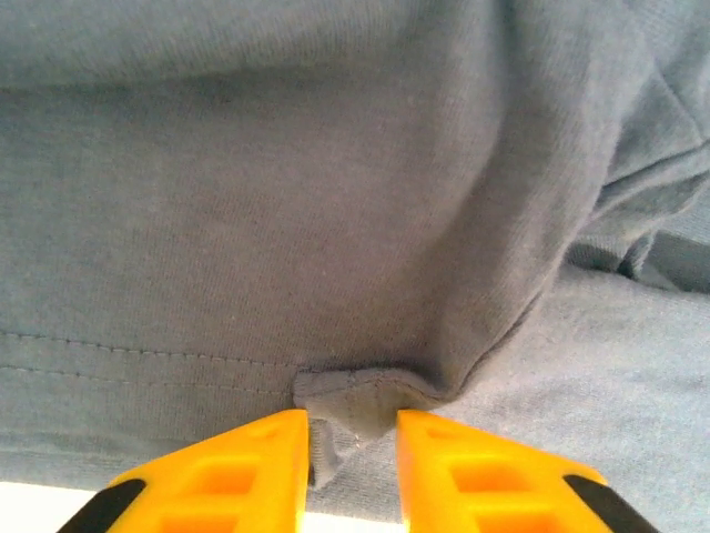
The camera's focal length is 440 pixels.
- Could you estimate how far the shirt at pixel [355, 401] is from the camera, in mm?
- Roughly 88 millimetres
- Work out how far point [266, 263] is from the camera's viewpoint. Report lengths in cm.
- Roughly 8.0 centimetres
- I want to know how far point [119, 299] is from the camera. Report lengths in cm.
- Roughly 8.2 centimetres
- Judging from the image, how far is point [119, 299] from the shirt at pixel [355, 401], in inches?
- Roughly 2.0 inches
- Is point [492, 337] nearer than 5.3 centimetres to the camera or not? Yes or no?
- No
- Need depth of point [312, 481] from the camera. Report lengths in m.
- Roughly 0.100 metres
